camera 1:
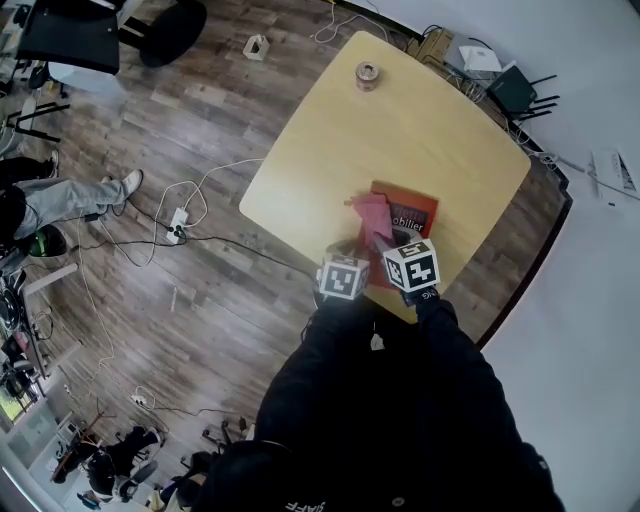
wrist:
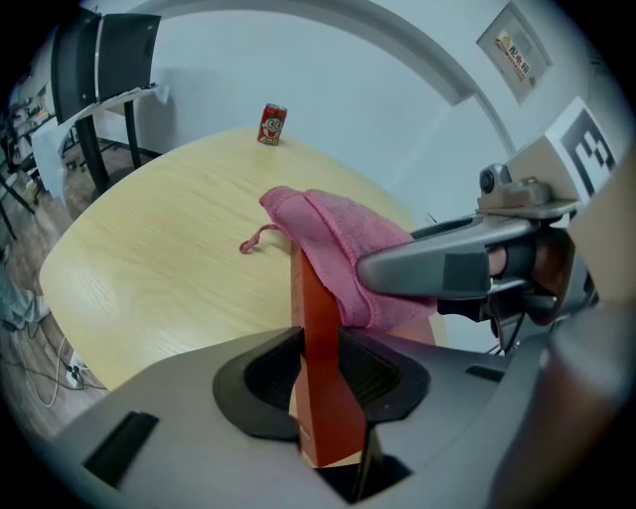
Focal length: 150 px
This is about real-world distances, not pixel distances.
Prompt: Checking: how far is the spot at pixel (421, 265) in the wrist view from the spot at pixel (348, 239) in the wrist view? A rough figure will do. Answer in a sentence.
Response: The estimated distance from the spot at pixel (348, 239) in the wrist view to the spot at pixel (421, 265) in the wrist view is 5 centimeters.

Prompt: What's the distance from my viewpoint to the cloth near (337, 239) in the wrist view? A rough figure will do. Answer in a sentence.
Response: In camera coordinates, the cloth near (337, 239) in the wrist view has a depth of 10 centimeters.

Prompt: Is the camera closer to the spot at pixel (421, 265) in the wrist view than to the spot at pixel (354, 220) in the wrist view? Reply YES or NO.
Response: YES

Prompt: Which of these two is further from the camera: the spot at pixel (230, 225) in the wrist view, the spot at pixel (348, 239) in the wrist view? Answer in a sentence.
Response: Of the spot at pixel (230, 225) in the wrist view and the spot at pixel (348, 239) in the wrist view, the more distant from the viewpoint is the spot at pixel (230, 225) in the wrist view.

